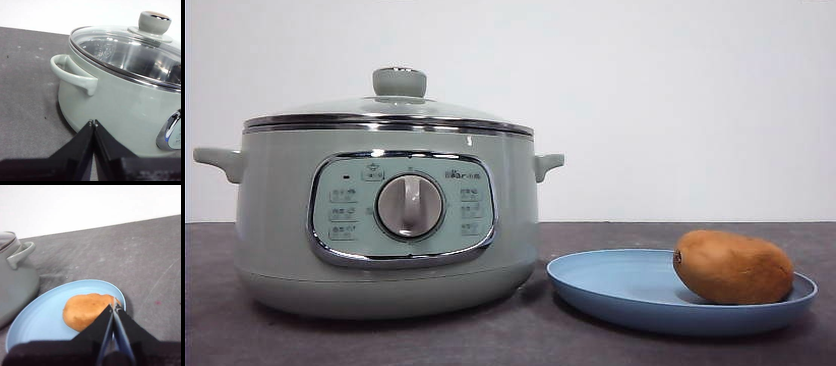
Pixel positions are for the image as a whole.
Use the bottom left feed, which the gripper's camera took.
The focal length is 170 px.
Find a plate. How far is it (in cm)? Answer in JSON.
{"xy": [39, 319], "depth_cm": 32.4}
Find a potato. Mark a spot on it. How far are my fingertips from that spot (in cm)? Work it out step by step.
Where the fingertips would meet: at (113, 307), depth ~ 13.4 cm
Potato: at (84, 311), depth ~ 24.7 cm
Forward = object depth - fingertip depth = 24.7 - 13.4 = 11.3 cm
Right of the fingertips ~ -4.2 cm
Down from the fingertips ~ 2.7 cm
Total distance = sqrt(forward**2 + right**2 + down**2) = sqrt(11.3**2 + (-4.2)**2 + 2.7**2) = 12.4 cm
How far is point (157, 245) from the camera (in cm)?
50.0
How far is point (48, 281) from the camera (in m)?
0.452
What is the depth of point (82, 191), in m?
0.715
